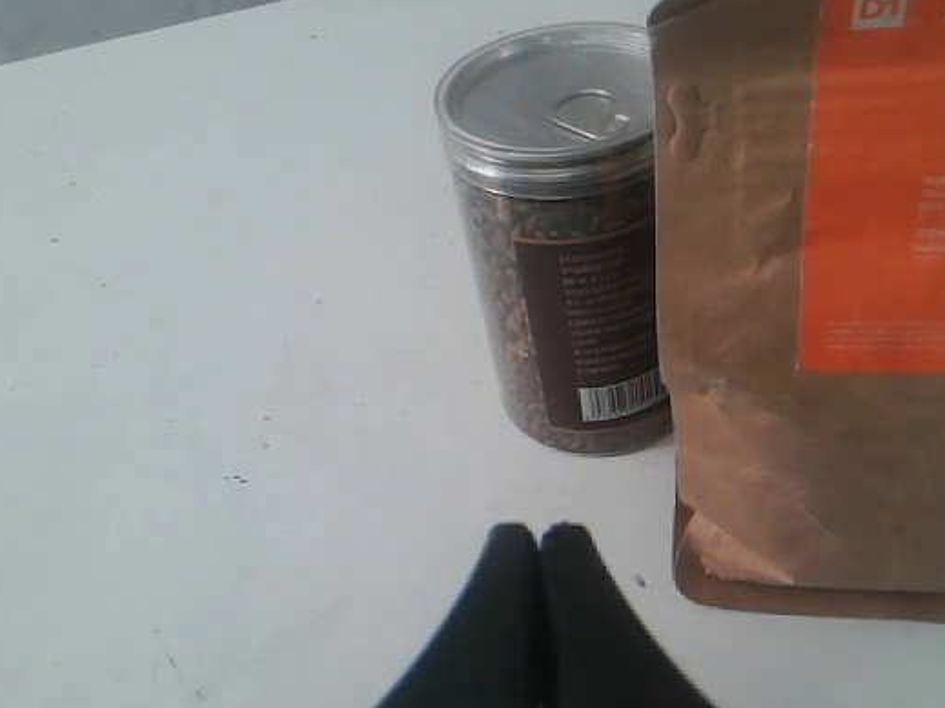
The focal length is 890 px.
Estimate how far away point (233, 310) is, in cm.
40.0
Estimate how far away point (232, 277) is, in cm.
41.9
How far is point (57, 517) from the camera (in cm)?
32.3
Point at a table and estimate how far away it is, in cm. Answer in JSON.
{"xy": [164, 410], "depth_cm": 35.7}
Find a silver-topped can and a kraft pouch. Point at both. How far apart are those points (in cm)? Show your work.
Silver-topped can: pixel (556, 228), depth: about 23.8 cm
Kraft pouch: pixel (891, 317), depth: about 19.3 cm
Gap across the image: about 7.5 cm
Depth gap = 23.8 - 19.3 = 4.5 cm
Total distance = sqrt(gap across the image^2 + depth gap^2) = sqrt(7.5^2 + 4.5^2) = 8.7 cm
